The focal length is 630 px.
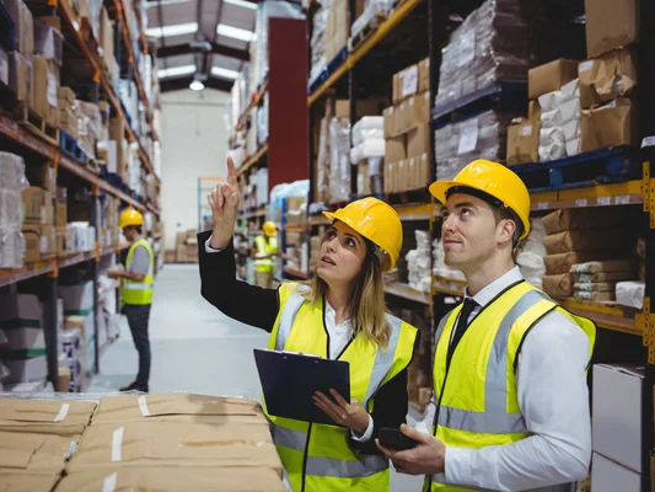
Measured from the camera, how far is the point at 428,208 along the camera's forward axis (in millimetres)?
4781

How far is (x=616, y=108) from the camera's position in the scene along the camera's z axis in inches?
110

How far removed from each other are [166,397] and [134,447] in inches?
16.2

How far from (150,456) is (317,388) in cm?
63

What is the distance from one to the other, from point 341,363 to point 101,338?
6.86 m

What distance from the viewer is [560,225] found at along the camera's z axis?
3316 mm

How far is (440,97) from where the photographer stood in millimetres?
4660

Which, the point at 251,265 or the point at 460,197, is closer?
the point at 460,197

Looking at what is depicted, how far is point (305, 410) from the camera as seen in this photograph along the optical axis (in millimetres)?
2020

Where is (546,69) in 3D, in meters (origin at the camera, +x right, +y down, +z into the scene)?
(1.21, -0.98, 3.46)

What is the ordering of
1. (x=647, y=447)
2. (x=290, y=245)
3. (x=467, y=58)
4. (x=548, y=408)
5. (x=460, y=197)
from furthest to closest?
(x=290, y=245) → (x=467, y=58) → (x=647, y=447) → (x=460, y=197) → (x=548, y=408)

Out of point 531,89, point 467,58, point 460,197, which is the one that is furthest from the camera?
point 467,58

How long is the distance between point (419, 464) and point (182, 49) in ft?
79.6

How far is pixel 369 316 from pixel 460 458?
2.10 feet

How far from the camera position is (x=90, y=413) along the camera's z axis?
68.6 inches

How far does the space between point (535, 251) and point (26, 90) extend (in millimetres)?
3149

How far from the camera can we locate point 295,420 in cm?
211

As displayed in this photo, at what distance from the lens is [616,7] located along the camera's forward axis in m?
2.83

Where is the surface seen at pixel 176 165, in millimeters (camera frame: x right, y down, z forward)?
(-7003, -3730, 29004)

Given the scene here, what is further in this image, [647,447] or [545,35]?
[545,35]

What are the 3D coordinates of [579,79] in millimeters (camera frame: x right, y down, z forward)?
(1250, -826, 3095)

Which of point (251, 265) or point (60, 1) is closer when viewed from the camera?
point (60, 1)

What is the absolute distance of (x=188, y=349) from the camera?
8204mm
